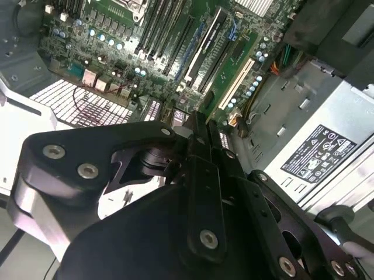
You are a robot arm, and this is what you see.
A straight line from the motherboard seen at 175,47 to point 304,62 would be 17.0 centimeters long.
In the depth comparison of the motherboard seen at 175,47 and point 341,38, the closer one is point 341,38.
Between point 35,189 and point 347,94, the more distant from the lens is point 347,94.
